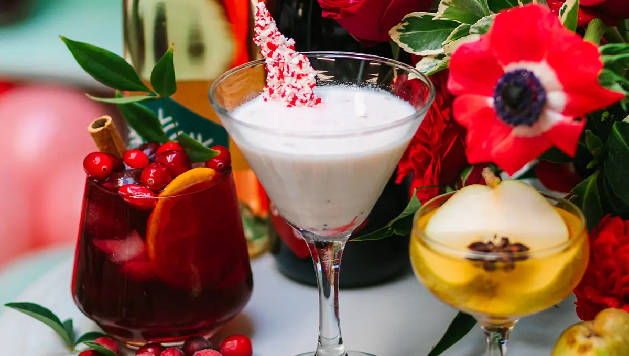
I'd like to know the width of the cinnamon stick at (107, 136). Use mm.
14
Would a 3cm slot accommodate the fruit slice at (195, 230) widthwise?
No.
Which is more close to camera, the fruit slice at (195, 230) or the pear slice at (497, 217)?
pear slice
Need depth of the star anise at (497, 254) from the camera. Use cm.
47.3
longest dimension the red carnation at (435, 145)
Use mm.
67
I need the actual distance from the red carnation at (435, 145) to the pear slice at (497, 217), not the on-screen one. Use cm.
8.3
